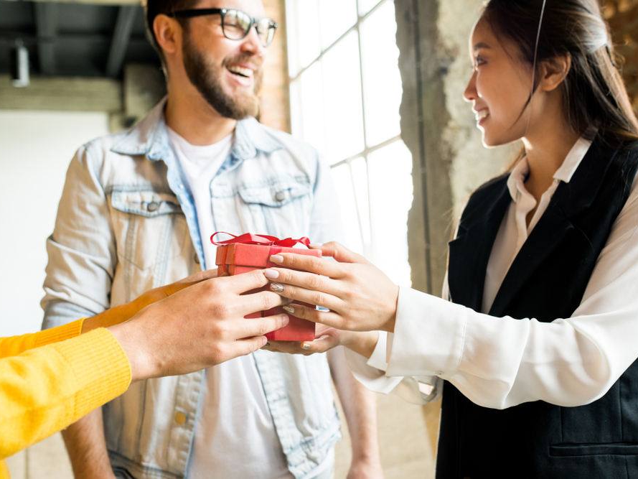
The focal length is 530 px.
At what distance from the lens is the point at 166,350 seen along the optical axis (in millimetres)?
678

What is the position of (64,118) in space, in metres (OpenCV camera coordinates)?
(-3.76, -1.79, 7.66)

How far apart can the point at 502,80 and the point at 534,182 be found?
0.22 metres

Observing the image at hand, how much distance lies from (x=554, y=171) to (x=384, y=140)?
2.85 ft

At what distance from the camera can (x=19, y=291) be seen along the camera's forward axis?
23.0 ft

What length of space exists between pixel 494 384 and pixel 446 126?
39.9 inches

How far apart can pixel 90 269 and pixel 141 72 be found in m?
7.18

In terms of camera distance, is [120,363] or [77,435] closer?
[120,363]

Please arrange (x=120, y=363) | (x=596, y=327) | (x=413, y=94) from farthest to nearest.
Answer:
(x=413, y=94), (x=596, y=327), (x=120, y=363)

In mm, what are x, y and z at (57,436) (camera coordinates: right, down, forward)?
(-907, 681, 1798)

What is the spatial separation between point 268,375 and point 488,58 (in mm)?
799

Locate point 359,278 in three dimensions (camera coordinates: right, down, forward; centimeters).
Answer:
(6, 6, 80)

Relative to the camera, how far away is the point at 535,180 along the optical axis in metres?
1.10

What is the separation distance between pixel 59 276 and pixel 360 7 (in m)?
1.29

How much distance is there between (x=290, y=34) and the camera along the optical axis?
2242mm

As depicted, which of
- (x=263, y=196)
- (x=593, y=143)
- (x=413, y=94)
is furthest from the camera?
(x=413, y=94)

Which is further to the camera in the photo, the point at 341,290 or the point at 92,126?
the point at 92,126

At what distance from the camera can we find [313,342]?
909 millimetres

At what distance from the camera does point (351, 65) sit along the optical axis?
1970mm

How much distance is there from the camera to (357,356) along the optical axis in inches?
42.2

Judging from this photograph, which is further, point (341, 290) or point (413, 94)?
point (413, 94)

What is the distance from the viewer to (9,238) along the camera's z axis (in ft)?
23.4

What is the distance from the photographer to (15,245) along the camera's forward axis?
7.14 m
